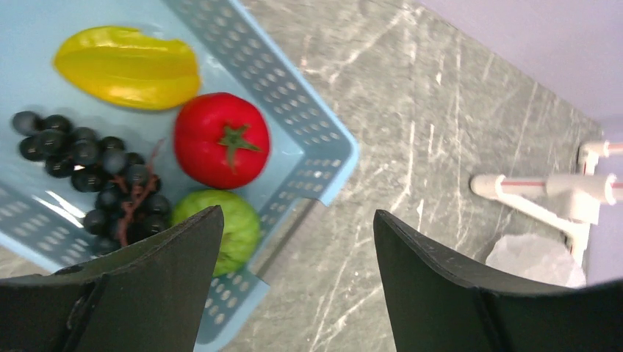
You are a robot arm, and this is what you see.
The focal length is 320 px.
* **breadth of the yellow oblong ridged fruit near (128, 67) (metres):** 0.06
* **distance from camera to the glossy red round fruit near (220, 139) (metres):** 0.24
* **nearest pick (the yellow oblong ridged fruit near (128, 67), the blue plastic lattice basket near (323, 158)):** yellow oblong ridged fruit
